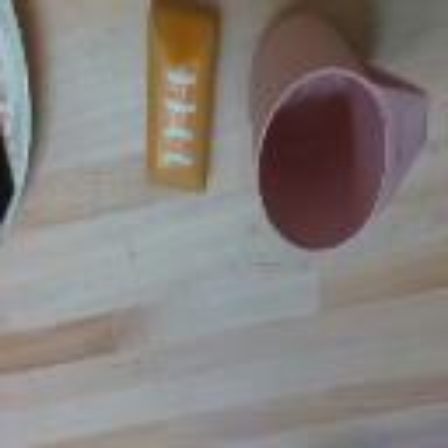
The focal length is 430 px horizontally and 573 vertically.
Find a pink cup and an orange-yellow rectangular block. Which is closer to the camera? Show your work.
Pink cup: at (323, 148), depth ≈ 32.3 cm
Orange-yellow rectangular block: at (180, 92), depth ≈ 29.2 cm
Depths: 29.2 < 32.3
Closer to the camera: orange-yellow rectangular block
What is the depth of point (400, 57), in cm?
31.8
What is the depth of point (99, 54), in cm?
30.3
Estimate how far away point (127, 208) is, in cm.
34.5
